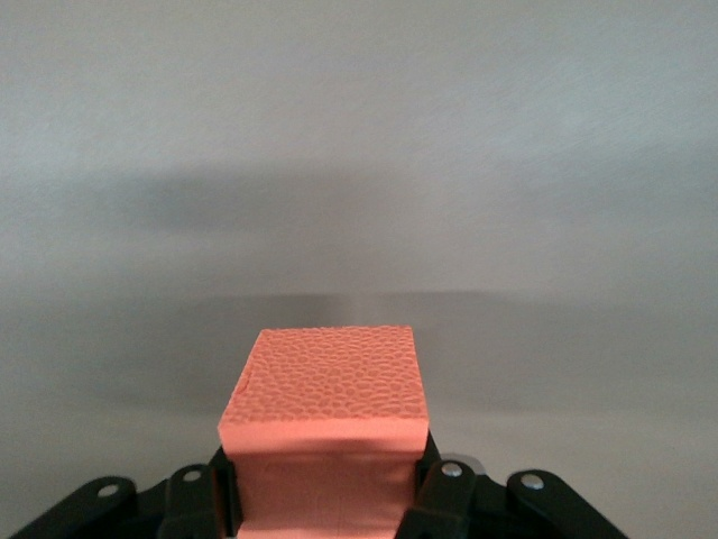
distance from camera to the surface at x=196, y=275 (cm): 25
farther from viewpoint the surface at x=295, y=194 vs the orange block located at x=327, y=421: surface at x=295, y=194
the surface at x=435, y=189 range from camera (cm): 23
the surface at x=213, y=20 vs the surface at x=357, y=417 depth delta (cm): 10
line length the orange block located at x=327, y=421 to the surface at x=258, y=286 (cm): 15
